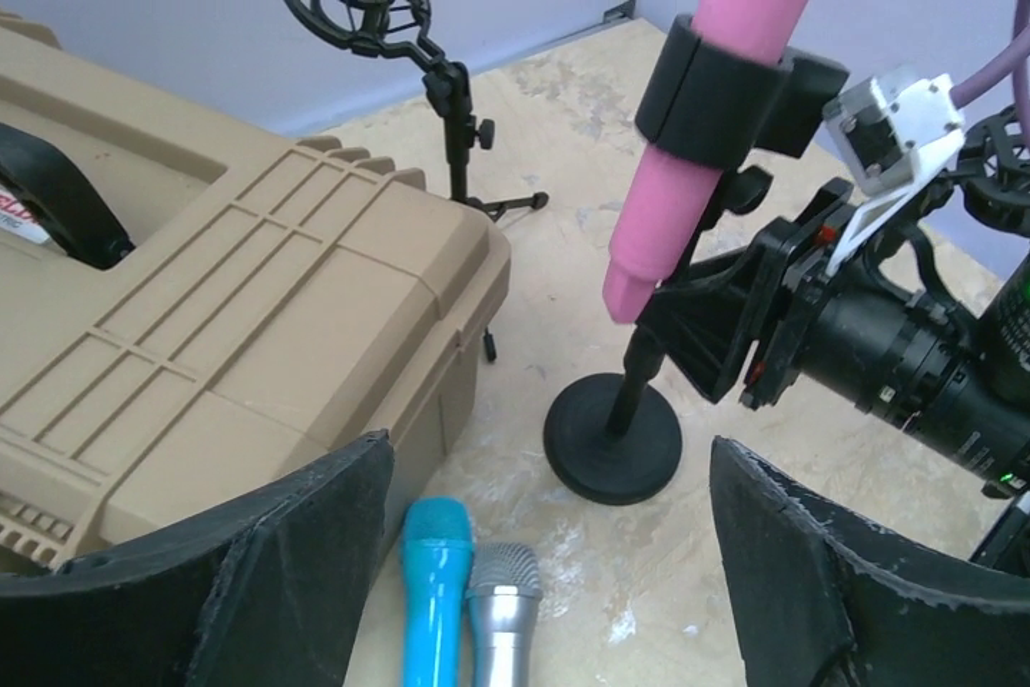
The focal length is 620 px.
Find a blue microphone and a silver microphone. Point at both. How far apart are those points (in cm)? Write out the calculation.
Blue microphone: at (438, 533), depth ≈ 38.9 cm
Silver microphone: at (505, 576), depth ≈ 38.1 cm
Gap across the image ≈ 5.0 cm
Depth gap = 38.9 − 38.1 = 0.8 cm
Distance = √(gap across the image² + depth gap²) = √(5.0² + 0.8²) = 5.1 cm
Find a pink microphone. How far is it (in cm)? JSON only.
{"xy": [648, 221], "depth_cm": 25.5}
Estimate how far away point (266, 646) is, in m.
0.088
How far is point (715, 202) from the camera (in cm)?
26.1
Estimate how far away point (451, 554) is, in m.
0.385
